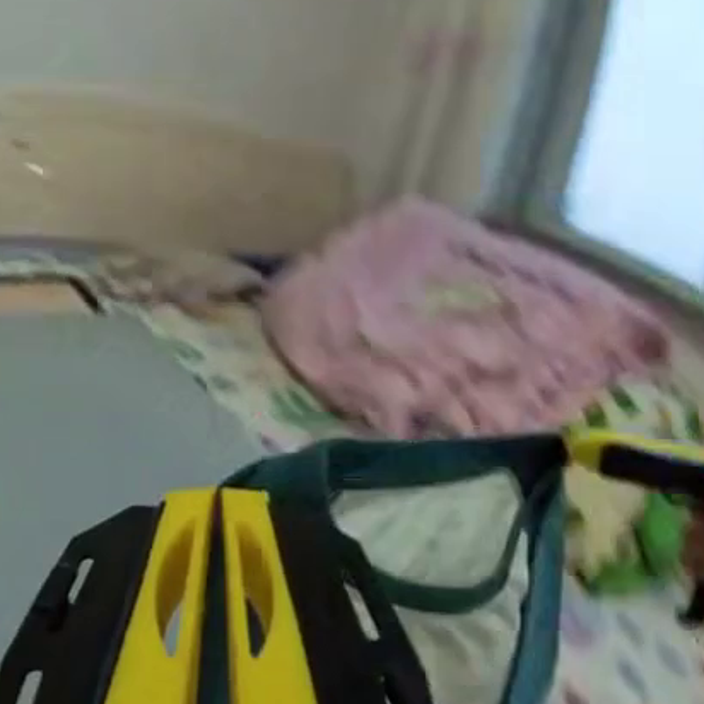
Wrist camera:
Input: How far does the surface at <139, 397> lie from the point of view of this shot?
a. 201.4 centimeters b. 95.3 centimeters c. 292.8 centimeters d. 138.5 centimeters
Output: b
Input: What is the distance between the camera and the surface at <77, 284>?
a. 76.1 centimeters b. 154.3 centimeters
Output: b
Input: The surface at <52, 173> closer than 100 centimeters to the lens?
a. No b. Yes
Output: a
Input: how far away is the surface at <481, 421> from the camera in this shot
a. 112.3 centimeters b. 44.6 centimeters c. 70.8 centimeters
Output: a
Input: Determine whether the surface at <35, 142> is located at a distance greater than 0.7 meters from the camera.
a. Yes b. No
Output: a
